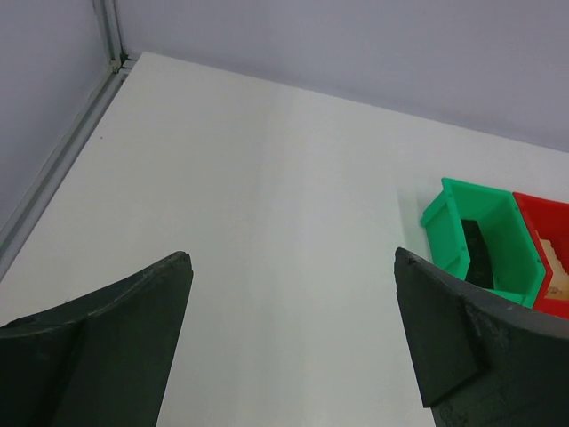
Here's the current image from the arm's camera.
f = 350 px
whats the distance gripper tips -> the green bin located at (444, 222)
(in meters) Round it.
0.41 m.
